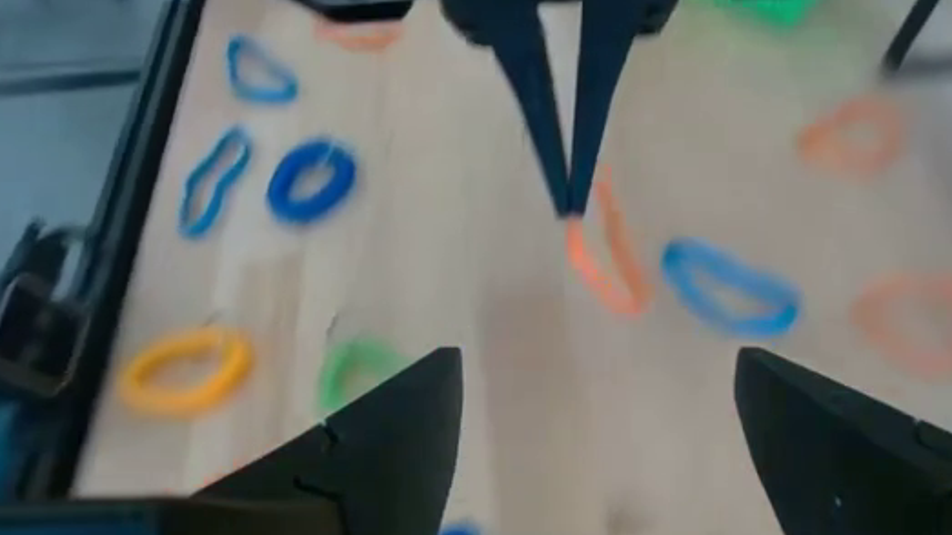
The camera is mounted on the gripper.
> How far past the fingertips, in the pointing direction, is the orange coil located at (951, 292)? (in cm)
19.8
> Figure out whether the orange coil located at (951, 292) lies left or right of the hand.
right
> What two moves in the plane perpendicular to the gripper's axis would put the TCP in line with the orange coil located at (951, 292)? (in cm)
right: 20.4, down: 6.5
